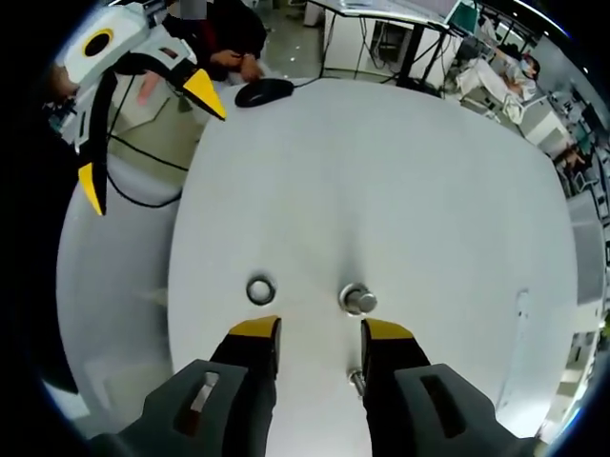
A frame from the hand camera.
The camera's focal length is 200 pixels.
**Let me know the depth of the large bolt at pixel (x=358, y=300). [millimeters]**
159mm

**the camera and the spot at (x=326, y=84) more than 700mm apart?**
no

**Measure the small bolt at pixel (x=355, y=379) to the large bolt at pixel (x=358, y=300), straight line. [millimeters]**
107mm

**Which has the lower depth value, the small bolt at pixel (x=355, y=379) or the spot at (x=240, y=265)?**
the small bolt at pixel (x=355, y=379)

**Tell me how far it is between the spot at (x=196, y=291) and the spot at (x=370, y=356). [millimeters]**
230mm

